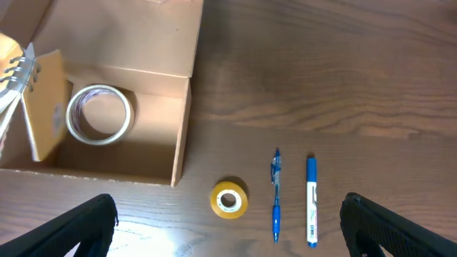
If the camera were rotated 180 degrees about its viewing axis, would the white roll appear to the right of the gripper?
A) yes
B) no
A
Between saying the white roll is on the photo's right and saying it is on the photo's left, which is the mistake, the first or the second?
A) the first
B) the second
A
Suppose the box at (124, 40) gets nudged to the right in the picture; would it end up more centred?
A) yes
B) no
A
